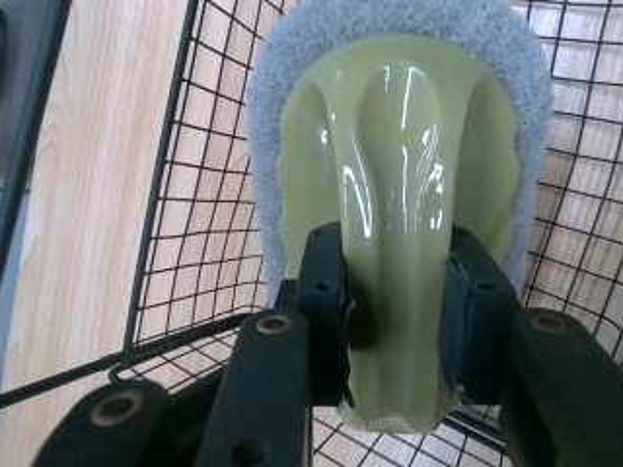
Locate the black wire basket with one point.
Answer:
[616, 195]

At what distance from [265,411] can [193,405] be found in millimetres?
20

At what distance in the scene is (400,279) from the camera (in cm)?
8.5

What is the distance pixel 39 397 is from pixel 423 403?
1.128 ft

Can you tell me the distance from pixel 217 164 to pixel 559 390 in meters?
0.206

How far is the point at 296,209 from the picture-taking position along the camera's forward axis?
0.107 metres

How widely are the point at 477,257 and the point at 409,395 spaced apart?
0.033 meters

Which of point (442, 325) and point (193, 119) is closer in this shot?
point (442, 325)

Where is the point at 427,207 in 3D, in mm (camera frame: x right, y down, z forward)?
(23, -5, 82)

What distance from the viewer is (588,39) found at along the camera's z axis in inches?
5.60

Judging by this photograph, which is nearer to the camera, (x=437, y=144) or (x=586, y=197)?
(x=437, y=144)

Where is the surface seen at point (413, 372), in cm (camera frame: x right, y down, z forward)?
(2.2, 2.9, 8.7)

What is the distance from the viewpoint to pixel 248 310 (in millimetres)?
224

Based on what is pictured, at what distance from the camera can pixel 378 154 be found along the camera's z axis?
0.274ft

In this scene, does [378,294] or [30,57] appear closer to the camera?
[378,294]

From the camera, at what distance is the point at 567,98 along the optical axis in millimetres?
147

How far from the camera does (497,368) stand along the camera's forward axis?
0.249 feet

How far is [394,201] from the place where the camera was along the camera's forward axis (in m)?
0.083

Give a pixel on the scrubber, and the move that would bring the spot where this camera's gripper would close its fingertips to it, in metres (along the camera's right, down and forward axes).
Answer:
(400, 195), offset (-0.001, -0.015, -0.029)
